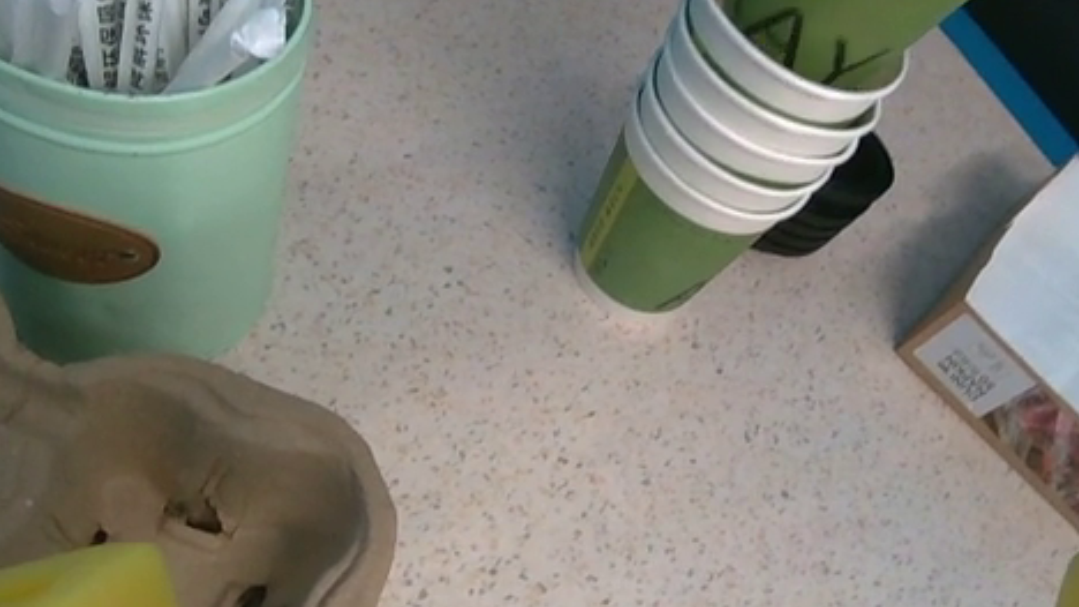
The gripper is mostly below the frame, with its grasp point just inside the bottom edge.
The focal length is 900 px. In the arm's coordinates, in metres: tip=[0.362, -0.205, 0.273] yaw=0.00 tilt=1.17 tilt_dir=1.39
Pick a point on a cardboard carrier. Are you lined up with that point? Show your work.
Cardboard carrier: at (141, 476)
Where the gripper would land if it went straight down: below the image
Gap right in the image ≈ -0.072 m
Gap up in the image ≈ 0.084 m
Image right, in the arm's axes = (cos(yaw), sin(yaw)) = (cos(0.00), sin(0.00)) = (1.000, 0.000)
Image up, in the arm's axes = (-sin(yaw), cos(yaw)) = (0.000, 1.000)
Move = gap right × image right + gap up × image up = -0.072 × (1.000, 0.000) + 0.084 × (0.000, 1.000) = (-0.072, 0.084) m
Goal = tip + move = (0.362, -0.205) + (-0.072, 0.084) = (0.290, -0.121) m
Distance to move = √((-0.072)² + 0.084²) = 0.111 m
Lined up (within 0.02 m)? 0.111 ≥ 0.02, so no
